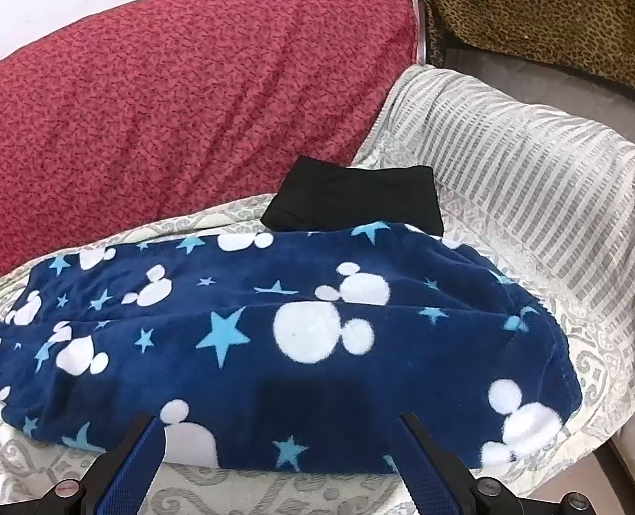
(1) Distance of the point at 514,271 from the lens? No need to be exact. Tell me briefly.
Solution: 17 inches, roughly.
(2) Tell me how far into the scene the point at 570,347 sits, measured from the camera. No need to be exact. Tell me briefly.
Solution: Roughly 11 inches from the viewpoint.
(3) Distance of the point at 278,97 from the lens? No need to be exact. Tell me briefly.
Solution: 23 inches.
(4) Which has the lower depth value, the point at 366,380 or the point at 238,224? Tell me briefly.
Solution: Looks like the point at 366,380.
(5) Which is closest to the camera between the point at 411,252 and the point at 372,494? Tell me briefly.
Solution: Looks like the point at 372,494.
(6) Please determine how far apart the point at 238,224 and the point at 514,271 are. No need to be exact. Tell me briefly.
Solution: Estimated: 18 inches.
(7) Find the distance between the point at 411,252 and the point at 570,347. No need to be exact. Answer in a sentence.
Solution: They're about 9 inches apart.
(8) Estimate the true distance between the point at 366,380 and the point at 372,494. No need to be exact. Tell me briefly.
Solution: Around 4 inches, point to point.
